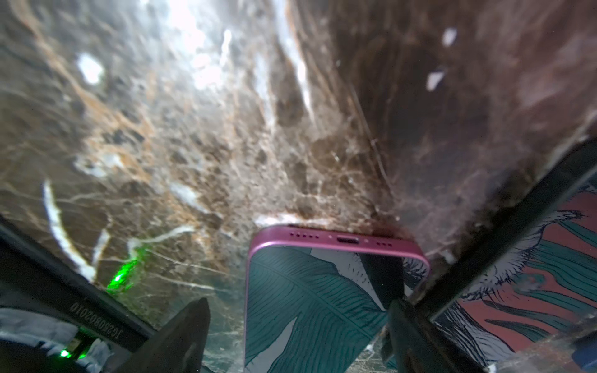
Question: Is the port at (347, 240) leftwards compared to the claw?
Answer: nope

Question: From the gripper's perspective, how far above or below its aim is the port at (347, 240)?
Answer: Go 38 mm up.

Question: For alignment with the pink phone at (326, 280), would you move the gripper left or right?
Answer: Confirmed: right.

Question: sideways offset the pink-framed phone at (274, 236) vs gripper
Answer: Roughly 8 mm left.

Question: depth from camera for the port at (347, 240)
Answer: 78 mm, roughly.

